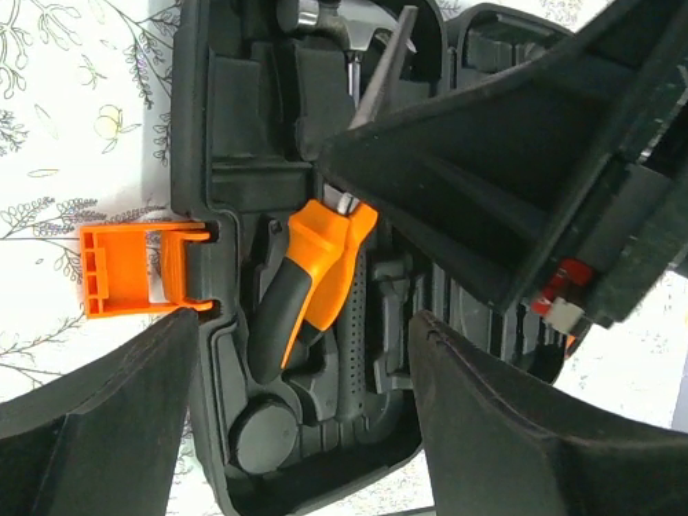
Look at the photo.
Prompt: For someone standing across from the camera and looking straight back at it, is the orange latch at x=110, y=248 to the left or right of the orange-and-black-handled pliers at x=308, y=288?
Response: right

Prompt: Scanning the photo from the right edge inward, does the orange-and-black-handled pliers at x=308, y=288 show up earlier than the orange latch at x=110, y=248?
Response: yes

